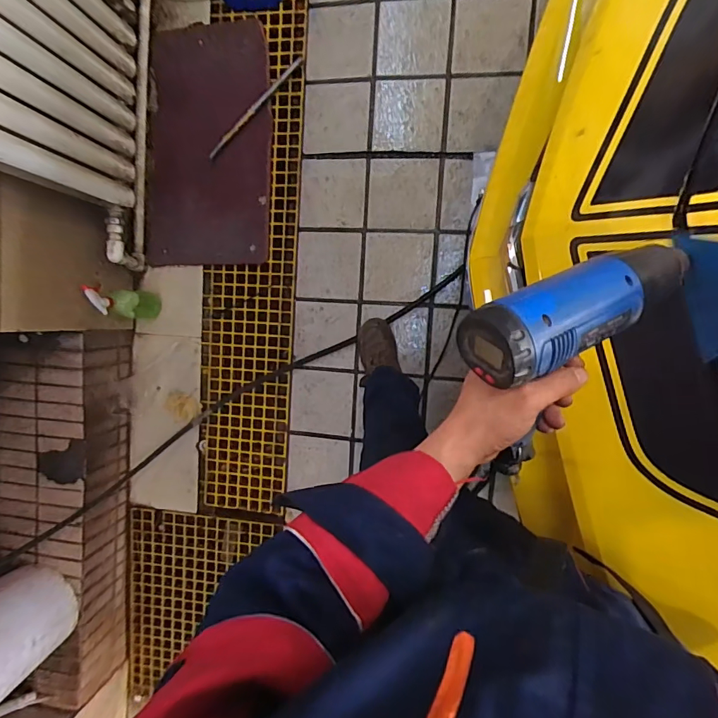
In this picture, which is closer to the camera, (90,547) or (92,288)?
(92,288)

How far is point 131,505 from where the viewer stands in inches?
64.35

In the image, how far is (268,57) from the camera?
136.5 cm

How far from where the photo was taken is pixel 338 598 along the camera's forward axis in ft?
1.105

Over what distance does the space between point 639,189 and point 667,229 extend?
15.0 centimetres

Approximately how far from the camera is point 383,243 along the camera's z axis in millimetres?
1356

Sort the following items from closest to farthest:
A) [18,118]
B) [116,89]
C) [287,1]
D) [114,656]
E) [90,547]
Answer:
[18,118]
[116,89]
[287,1]
[90,547]
[114,656]

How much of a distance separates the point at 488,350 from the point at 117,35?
1378 millimetres

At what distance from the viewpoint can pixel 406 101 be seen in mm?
1315

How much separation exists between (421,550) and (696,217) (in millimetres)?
423

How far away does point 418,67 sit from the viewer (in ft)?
4.274

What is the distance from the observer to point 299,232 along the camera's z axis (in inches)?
55.22

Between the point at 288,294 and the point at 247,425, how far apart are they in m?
0.457

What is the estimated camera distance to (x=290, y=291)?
1.428 metres

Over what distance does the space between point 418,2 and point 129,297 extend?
1.188 m

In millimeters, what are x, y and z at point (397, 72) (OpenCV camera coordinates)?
(112, -837, 1314)

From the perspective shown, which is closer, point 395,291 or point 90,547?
point 395,291

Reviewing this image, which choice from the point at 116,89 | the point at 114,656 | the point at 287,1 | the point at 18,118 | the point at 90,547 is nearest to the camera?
the point at 18,118

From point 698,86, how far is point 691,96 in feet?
0.037

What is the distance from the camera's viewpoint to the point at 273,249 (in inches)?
55.85

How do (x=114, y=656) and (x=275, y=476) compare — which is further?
(x=114, y=656)

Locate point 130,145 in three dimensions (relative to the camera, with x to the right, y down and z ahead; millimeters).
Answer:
(-638, -597, 1257)

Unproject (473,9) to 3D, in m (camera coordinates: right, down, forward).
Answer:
(0.319, -0.972, 1.253)
